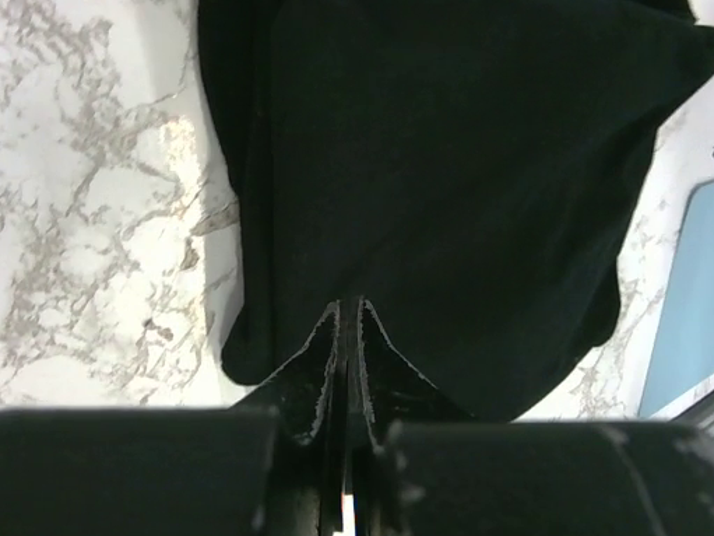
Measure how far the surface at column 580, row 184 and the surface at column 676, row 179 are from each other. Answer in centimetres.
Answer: 17.6 centimetres
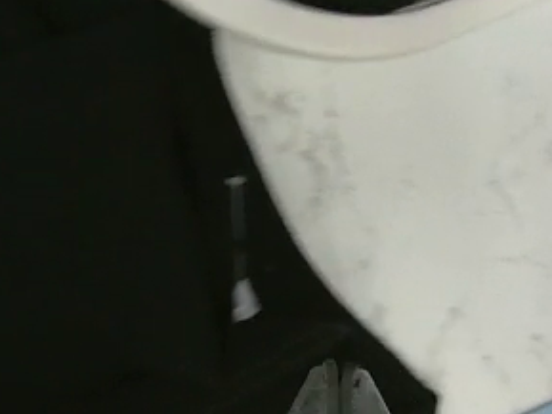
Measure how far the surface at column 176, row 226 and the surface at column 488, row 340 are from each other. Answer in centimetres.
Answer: 13.3 centimetres
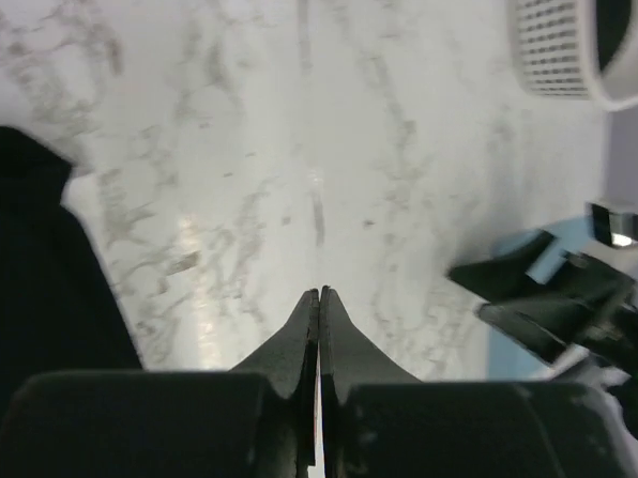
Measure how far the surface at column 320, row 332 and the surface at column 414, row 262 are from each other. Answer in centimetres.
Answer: 33.0 centimetres
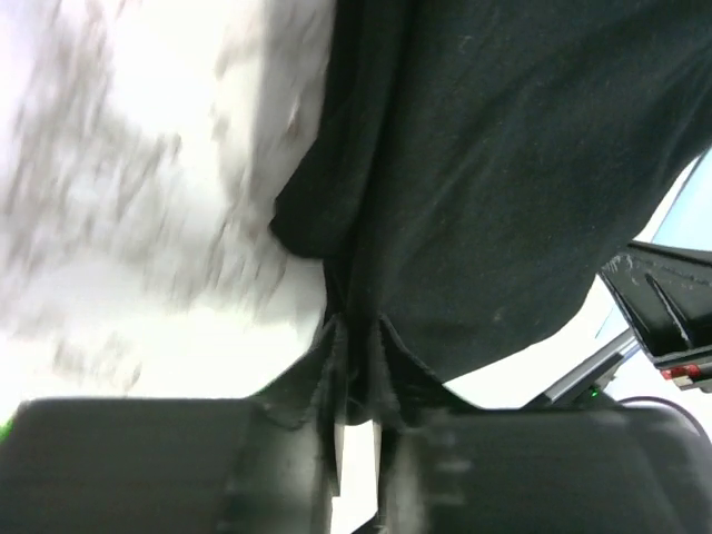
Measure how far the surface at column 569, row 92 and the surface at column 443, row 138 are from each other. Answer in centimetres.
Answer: 6.9 centimetres
